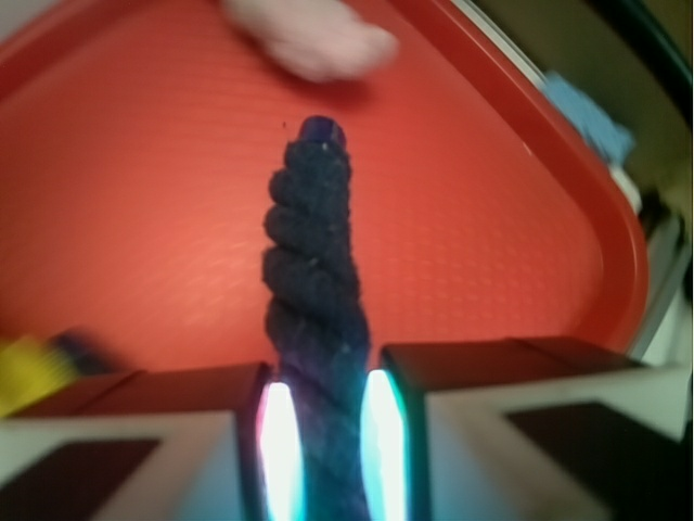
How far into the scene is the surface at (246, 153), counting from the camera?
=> 0.165 m
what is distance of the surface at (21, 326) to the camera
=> 0.135 m
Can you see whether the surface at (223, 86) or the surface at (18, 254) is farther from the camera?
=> The surface at (223, 86)
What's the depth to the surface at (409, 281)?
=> 0.170 m
